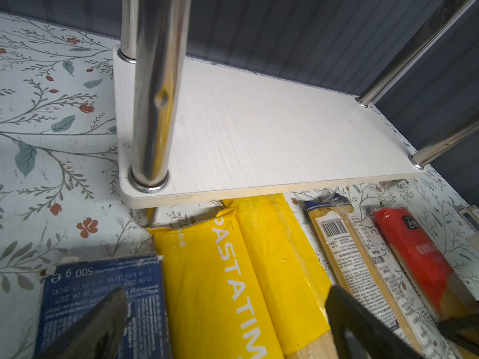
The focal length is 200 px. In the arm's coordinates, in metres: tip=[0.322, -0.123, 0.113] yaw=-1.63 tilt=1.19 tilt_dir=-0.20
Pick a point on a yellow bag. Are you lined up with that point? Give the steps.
Yellow bag: pixel (221, 326)
Going straight down, the gripper lands at: (192, 320)
Gap right in the image: about 0.022 m
Gap up in the image: about -0.003 m
Image right, in the arm's axes = (cos(yaw), sin(yaw)) = (cos(-1.63), sin(-1.63)) = (-0.059, -0.998)
Image up, in the arm's axes = (-sin(yaw), cos(yaw)) = (0.998, -0.059)
Move = gap right * image right + gap up * image up = 0.022 * (-0.059, -0.998) + (-0.003) * (0.998, -0.059) = (-0.004, -0.022) m
New position = tip + move = (0.322, -0.123) + (-0.004, -0.022) = (0.318, -0.145) m
Length of the move = sqrt((-0.004)^2 + (-0.022)^2) = 0.022 m
Lined up (within 0.02 m)? 0.022 >= 0.02, so no
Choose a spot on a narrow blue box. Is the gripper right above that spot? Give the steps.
Narrow blue box: pixel (82, 282)
Going straight down, the gripper lands at: (192, 320)
Gap right in the image: about -0.075 m
Gap up in the image: about 0.015 m
Image right, in the arm's axes = (cos(yaw), sin(yaw)) = (cos(-1.63), sin(-1.63)) = (-0.059, -0.998)
Image up, in the arm's axes = (-sin(yaw), cos(yaw)) = (0.998, -0.059)
Move = gap right * image right + gap up * image up = -0.075 * (-0.059, -0.998) + 0.015 * (0.998, -0.059) = (0.019, 0.074) m
New position = tip + move = (0.322, -0.123) + (0.019, 0.074) = (0.341, -0.049) m
Length of the move = sqrt(0.019^2 + 0.074^2) = 0.076 m
Lined up (within 0.02 m)? 0.076 >= 0.02, so no
